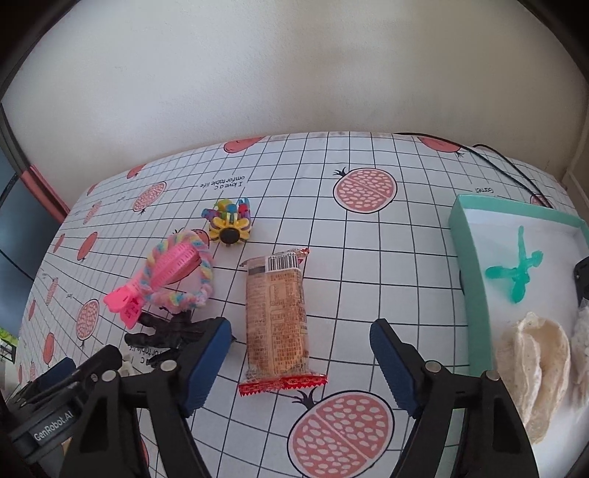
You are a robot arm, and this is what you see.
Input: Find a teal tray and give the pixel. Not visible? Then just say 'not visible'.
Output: x=475, y=279
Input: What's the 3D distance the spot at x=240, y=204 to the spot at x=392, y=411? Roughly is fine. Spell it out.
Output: twenty-one centimetres
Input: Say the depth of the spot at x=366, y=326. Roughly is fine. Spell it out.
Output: fourteen centimetres
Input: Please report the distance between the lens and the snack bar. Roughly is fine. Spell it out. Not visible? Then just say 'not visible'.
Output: fourteen centimetres
